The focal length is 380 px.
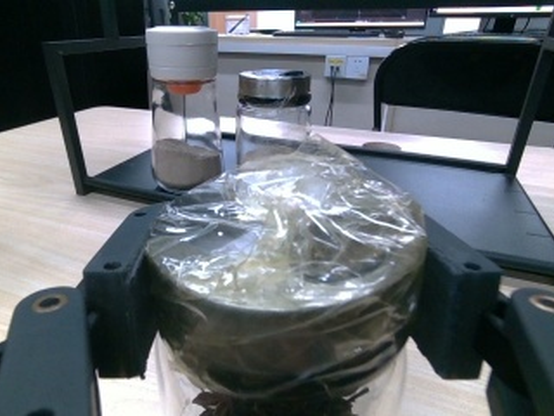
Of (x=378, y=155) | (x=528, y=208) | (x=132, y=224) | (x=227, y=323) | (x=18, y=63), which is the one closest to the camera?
(x=227, y=323)

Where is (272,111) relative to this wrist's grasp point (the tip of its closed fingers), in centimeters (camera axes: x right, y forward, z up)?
(-0.2, 16.8, 7.8)

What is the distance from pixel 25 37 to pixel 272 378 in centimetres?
177.8

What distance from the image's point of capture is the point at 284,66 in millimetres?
1699

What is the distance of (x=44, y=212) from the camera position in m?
0.339

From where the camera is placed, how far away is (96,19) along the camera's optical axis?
1.526 meters

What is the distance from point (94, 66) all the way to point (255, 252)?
182.3 centimetres

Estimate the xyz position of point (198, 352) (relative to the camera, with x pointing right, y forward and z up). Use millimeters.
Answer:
(-15, 70, -27)

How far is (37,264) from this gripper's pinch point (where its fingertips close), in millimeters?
232

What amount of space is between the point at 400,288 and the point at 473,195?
1.165 ft

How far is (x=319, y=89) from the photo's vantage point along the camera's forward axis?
66.64 inches

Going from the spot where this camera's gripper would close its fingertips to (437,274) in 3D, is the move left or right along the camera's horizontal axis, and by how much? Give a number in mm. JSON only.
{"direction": "right", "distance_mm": 33}

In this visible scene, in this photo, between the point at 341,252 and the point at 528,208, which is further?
the point at 528,208

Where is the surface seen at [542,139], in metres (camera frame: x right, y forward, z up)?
(0.993, 1.510, 0.257)

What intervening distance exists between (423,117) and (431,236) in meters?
1.665

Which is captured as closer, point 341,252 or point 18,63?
point 341,252

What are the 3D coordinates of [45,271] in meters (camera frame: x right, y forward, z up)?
(-0.166, 0.255, -0.046)

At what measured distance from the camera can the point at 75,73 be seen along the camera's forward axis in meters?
1.562

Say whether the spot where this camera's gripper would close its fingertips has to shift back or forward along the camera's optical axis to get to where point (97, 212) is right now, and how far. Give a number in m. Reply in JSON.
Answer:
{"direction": "forward", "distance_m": 0.231}

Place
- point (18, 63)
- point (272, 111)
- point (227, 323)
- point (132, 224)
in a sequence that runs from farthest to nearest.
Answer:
point (18, 63), point (272, 111), point (132, 224), point (227, 323)

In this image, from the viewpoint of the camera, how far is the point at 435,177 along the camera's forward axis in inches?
16.56

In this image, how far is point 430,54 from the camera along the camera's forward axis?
0.992m

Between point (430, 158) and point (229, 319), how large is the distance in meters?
0.443

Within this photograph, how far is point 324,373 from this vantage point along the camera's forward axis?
0.067 meters

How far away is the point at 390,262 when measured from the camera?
7.2 centimetres

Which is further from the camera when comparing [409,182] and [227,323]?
[409,182]
